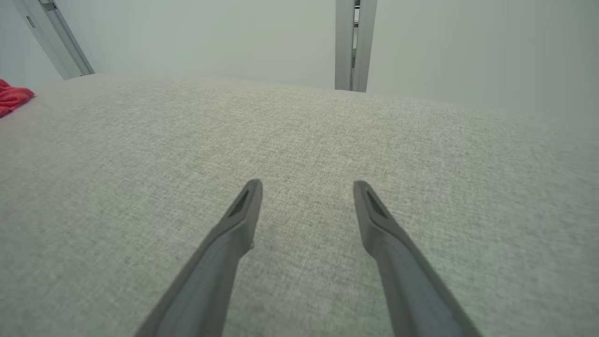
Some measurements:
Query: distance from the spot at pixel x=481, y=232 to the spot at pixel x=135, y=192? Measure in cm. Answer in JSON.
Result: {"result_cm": 18.8}
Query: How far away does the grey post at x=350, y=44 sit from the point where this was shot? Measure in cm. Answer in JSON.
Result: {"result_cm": 48.4}
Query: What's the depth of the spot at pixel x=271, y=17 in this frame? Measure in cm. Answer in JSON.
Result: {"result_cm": 50.4}
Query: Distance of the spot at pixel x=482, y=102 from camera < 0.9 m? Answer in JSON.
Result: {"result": true}
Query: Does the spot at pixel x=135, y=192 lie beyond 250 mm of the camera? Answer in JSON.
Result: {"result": false}
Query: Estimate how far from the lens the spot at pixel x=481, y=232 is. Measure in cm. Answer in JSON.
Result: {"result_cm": 10.1}
